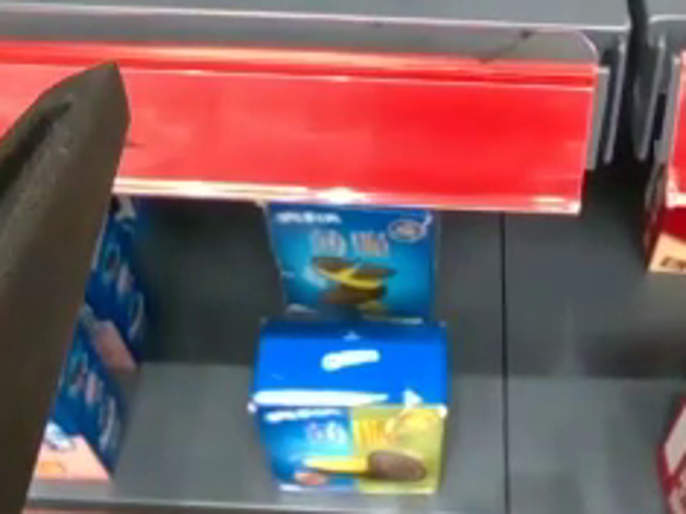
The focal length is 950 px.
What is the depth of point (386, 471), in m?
0.521
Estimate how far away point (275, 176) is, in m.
0.244
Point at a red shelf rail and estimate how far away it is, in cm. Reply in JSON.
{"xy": [264, 124], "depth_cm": 23.8}
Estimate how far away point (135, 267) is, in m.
0.610
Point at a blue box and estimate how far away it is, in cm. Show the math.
Pixel: (348, 375)
Opposite edges: (252, 407), (445, 407)
Span in pixels = 445 - 252 = 193 px
True span ~ 9.6 cm
Depth = focal length * true span / span in pixels = 950 * 9.6 / 193 = 47.3 cm
